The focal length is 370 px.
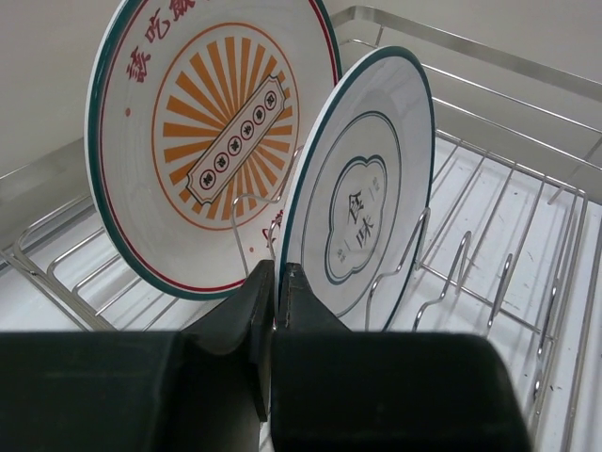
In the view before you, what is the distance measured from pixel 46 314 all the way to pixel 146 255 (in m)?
0.13

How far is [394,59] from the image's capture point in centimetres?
17.6

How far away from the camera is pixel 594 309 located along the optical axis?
300mm

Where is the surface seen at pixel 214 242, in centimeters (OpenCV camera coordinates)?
(-4.9, 0.8, 22.9)

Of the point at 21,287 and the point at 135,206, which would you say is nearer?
the point at 135,206

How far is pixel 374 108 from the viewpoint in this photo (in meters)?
0.19

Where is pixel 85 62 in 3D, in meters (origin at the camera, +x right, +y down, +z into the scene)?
(-0.163, -0.130, 0.285)

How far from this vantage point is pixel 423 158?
0.805 feet

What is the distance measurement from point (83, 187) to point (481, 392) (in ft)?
1.20

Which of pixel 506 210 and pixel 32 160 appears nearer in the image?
pixel 32 160

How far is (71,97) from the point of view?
288 millimetres

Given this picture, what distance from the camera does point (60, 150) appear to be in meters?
0.30

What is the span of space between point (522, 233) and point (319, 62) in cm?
25.0

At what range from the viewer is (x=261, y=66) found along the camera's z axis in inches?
8.82

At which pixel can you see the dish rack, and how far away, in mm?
(508, 235), 343 mm

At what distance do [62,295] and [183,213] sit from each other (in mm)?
132

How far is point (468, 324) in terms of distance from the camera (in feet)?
0.92

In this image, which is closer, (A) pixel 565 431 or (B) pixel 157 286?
(B) pixel 157 286
